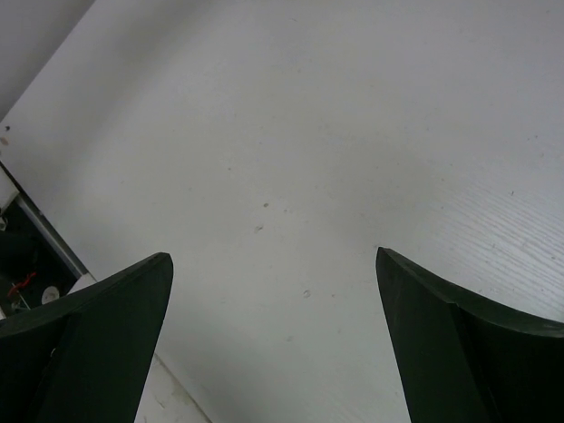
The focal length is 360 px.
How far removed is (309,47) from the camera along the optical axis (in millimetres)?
439

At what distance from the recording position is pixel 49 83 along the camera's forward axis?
0.612 meters

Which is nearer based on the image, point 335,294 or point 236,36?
point 335,294

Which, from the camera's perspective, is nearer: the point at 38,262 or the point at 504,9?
the point at 504,9

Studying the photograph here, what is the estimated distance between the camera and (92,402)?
89 millimetres

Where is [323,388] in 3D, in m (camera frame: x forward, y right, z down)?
(0.327, 0.038, 0.162)

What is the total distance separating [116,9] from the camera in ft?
1.981

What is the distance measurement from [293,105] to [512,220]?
258mm

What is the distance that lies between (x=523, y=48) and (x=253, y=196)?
31.4 centimetres

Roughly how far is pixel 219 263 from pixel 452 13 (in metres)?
0.376

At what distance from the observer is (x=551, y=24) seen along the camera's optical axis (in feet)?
1.133

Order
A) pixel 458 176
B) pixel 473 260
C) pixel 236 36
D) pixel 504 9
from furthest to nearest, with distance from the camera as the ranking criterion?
pixel 236 36 > pixel 504 9 > pixel 458 176 > pixel 473 260

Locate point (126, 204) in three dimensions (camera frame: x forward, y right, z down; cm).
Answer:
(47.4, -20.5, -0.9)

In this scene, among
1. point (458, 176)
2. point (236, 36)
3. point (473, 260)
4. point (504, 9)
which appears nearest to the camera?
point (473, 260)

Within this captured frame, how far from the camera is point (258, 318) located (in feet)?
1.206

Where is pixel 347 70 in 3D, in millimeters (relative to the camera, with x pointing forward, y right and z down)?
(412, 76, -163)

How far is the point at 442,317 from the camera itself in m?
0.086

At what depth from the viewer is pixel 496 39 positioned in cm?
36.0

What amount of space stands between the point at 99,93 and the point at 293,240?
408 millimetres

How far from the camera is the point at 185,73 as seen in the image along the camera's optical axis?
1.651 ft

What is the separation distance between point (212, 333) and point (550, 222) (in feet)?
1.103

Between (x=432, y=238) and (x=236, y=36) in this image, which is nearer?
(x=432, y=238)

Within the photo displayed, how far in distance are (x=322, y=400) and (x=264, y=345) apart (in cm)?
7.5
